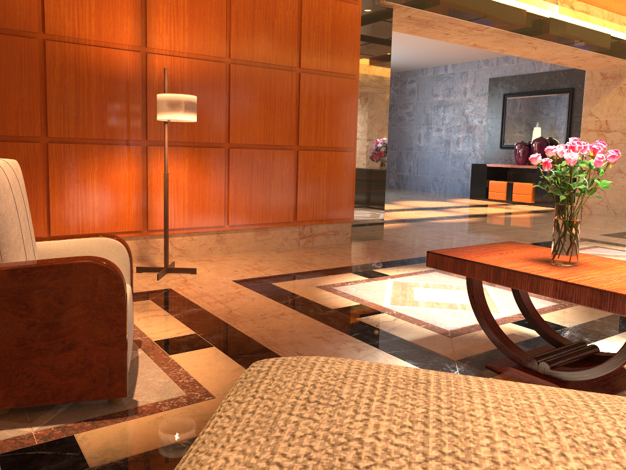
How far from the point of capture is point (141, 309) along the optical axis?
3.46 metres

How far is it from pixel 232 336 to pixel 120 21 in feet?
9.85

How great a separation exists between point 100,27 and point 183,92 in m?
0.85

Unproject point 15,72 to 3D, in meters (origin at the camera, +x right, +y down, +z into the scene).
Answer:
(-2.28, -1.08, 4.15)

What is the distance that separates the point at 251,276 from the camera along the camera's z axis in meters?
4.45

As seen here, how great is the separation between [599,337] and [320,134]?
3.49 m

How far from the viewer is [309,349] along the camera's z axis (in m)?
2.84

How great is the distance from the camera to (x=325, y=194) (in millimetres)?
5968

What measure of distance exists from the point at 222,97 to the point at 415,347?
320 centimetres

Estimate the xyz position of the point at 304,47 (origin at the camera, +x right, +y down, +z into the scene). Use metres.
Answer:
(-0.09, -1.72, 5.61)

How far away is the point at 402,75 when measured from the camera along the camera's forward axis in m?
16.0

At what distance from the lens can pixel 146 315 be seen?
11.0 ft

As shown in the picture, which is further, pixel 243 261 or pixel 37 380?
pixel 243 261

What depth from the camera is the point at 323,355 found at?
2763mm

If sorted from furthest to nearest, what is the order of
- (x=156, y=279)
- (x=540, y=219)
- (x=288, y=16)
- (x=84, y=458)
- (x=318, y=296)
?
(x=540, y=219)
(x=288, y=16)
(x=156, y=279)
(x=318, y=296)
(x=84, y=458)

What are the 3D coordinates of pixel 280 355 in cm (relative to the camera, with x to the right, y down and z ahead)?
(-16, 72, 275)

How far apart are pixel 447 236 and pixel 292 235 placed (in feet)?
7.43

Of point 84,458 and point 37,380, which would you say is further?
point 37,380

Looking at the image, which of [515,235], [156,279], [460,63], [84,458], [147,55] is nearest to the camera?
[84,458]

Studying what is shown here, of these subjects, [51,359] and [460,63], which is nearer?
[51,359]

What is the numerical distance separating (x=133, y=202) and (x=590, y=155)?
3664 mm

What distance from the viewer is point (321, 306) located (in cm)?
364

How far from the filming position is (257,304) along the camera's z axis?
365 cm
